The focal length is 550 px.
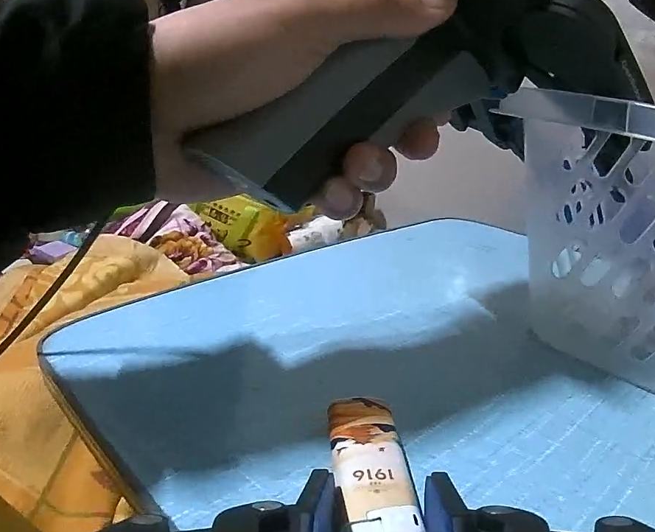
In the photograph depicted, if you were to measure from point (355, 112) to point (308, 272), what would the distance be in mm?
191

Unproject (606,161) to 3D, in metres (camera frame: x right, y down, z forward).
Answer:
(0.115, -0.048, 0.208)

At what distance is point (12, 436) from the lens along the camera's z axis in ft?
1.545

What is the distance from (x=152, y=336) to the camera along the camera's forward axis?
0.272 metres

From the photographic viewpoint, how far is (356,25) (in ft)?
0.538

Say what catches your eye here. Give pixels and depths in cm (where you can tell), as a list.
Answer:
- small white-and-orange lighter [376, 488]
- light-blue table mat [645, 488]: 15.7 cm

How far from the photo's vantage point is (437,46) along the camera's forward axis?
19.1 centimetres

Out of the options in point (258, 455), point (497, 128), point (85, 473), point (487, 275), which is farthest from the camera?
point (85, 473)

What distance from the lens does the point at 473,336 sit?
275mm

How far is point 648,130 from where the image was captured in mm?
181

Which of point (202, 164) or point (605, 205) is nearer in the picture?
point (202, 164)

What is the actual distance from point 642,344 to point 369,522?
162mm

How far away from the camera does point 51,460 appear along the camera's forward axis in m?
0.473

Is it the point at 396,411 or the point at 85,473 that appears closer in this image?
the point at 396,411

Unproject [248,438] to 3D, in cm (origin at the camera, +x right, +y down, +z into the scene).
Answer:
(-3.0, 6.3, 19.4)

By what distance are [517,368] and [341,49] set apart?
16.2cm

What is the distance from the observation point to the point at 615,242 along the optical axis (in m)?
0.217

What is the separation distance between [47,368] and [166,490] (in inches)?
4.66
